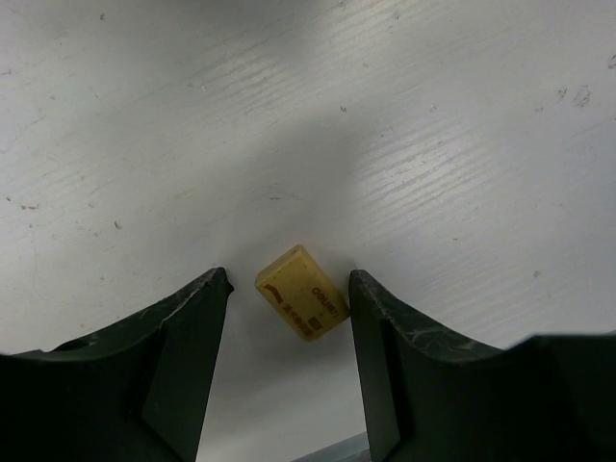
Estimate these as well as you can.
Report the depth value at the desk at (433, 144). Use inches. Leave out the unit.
5.4

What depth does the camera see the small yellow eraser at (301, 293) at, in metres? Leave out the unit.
0.143

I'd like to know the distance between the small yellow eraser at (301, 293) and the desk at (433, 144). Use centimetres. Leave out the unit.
7.3

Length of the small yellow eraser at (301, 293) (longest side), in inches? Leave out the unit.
1.4

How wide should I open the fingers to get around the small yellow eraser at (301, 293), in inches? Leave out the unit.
0.9

